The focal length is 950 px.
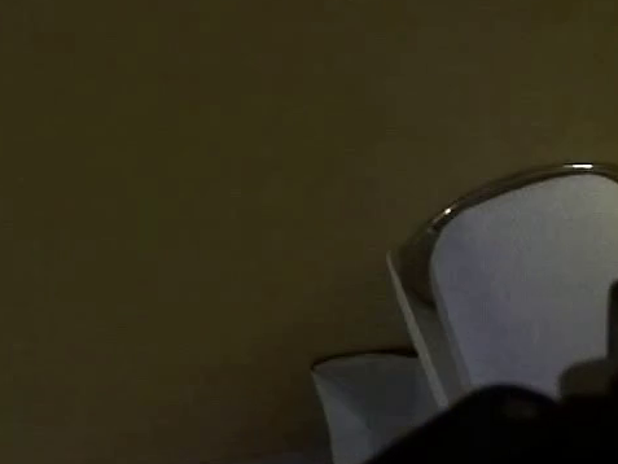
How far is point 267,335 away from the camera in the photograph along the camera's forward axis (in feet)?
1.804

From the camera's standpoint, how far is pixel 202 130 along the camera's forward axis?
16.18 inches

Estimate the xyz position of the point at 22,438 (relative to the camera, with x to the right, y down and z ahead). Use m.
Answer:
(-0.161, 0.121, 0.599)

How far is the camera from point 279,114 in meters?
0.408

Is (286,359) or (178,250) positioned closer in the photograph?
(178,250)

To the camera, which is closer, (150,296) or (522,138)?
(522,138)

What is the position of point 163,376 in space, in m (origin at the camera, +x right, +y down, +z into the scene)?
(-0.079, 0.082, 0.568)

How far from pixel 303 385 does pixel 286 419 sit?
1.91 inches

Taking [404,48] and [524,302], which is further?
[524,302]

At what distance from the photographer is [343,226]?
1.570 ft

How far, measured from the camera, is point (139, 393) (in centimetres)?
58.0

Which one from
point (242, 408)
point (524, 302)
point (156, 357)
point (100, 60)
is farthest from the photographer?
point (242, 408)

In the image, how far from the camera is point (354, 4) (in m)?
0.364

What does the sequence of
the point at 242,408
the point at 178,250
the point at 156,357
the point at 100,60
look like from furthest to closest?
1. the point at 242,408
2. the point at 156,357
3. the point at 178,250
4. the point at 100,60

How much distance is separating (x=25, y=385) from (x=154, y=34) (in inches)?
10.14

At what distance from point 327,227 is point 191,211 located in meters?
0.066

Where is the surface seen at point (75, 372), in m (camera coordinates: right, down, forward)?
(-0.122, 0.076, 0.550)

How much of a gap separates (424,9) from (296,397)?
318 mm

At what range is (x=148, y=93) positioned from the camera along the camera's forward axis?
0.390m

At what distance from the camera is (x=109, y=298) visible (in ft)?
1.635

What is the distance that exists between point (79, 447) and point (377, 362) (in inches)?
7.57

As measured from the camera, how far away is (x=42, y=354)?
52.9 centimetres

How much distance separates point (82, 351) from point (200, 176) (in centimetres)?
15.0
